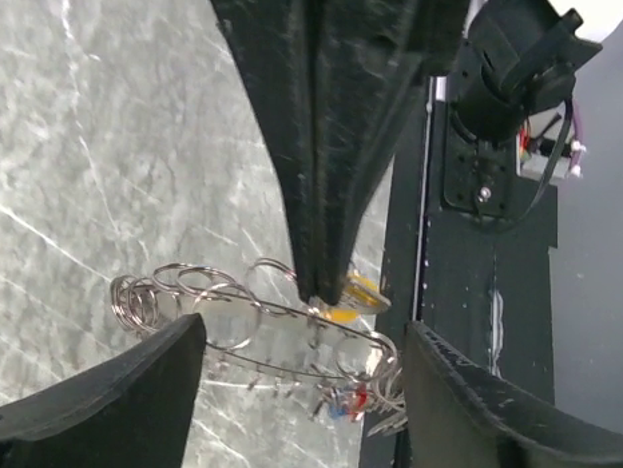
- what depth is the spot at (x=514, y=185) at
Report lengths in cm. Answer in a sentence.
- The estimated depth of the spot at (x=514, y=185) from the camera is 47.8 cm.
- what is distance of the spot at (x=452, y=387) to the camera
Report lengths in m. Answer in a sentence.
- The spot at (x=452, y=387) sits 0.093 m from the camera.
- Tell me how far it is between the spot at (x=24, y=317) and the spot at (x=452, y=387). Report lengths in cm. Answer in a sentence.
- The 3D distance between the spot at (x=24, y=317) and the spot at (x=452, y=387) comes to 36.4 cm.
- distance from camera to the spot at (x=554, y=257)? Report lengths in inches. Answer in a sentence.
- Seen from the camera, the spot at (x=554, y=257) lies at a depth of 18.1 in.
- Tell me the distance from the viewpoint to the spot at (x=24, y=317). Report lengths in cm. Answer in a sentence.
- The spot at (x=24, y=317) lies at roughly 37.2 cm from the camera.
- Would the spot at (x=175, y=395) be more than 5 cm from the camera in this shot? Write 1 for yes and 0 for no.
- 1
